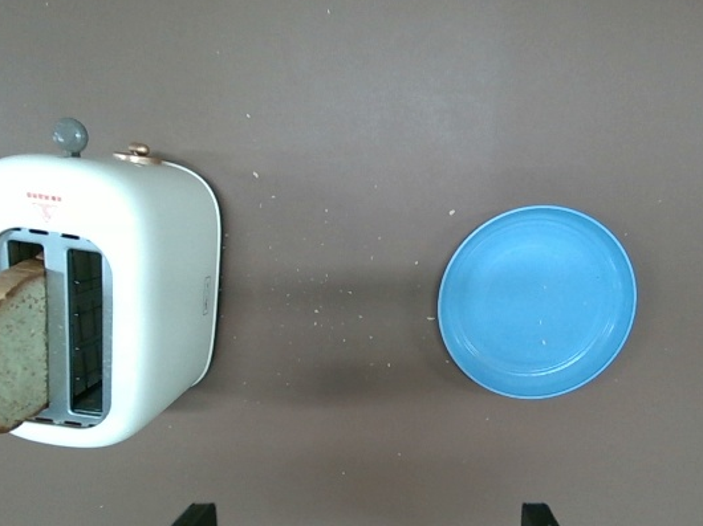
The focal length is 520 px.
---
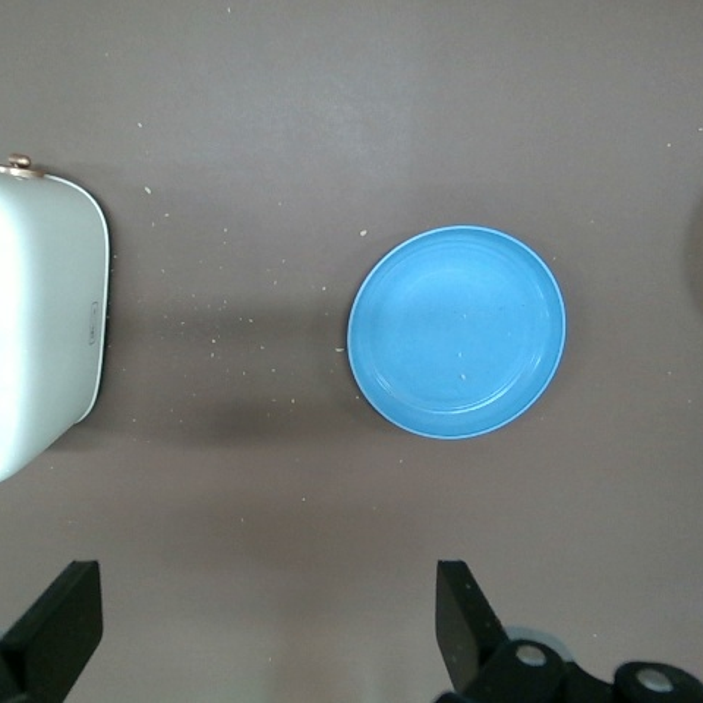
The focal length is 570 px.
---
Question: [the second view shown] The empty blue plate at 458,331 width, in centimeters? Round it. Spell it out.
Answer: Twenty centimetres

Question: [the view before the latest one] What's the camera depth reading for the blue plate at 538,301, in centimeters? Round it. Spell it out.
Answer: Fifty-three centimetres

